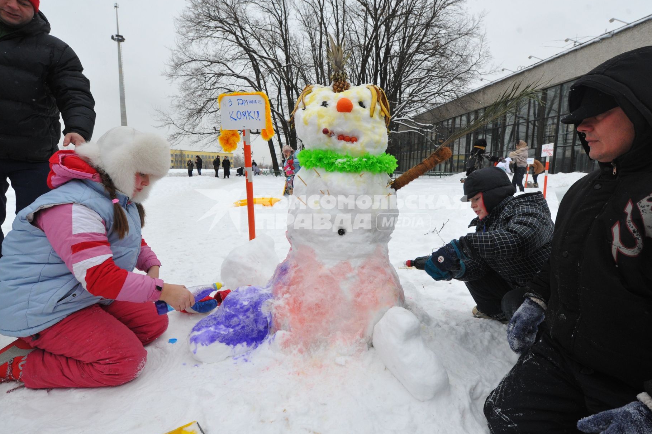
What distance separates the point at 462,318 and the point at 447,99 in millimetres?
13677

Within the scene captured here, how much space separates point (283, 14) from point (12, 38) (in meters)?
16.9

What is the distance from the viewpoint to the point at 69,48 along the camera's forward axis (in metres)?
2.39

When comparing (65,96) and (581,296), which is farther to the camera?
(65,96)

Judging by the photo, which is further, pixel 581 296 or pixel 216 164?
pixel 216 164

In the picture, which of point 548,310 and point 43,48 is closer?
point 548,310

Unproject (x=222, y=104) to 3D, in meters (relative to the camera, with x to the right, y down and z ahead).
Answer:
(-1.26, -1.36, 4.03)

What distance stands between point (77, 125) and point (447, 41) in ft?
49.1

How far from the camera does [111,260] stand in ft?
5.20

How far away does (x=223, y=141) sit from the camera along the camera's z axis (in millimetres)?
5159

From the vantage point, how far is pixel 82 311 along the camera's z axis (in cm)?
175

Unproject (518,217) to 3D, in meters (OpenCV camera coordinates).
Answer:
(1.15, 0.00, 1.98)

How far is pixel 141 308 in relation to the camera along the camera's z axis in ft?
7.05

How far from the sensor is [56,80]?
2.34m

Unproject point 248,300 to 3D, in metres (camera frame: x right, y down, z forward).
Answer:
(-0.45, 0.49, 1.96)

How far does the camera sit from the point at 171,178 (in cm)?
1678

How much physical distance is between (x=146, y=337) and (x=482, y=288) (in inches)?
90.0

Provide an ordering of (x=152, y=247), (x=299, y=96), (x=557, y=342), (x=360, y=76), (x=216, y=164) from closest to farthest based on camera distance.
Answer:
(x=557, y=342) < (x=299, y=96) < (x=152, y=247) < (x=360, y=76) < (x=216, y=164)

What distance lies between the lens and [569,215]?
145 cm

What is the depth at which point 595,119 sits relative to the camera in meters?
1.28

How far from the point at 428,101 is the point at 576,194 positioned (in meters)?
14.5

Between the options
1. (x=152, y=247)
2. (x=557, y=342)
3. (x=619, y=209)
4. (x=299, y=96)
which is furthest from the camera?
(x=152, y=247)

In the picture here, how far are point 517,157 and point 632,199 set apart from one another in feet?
28.7
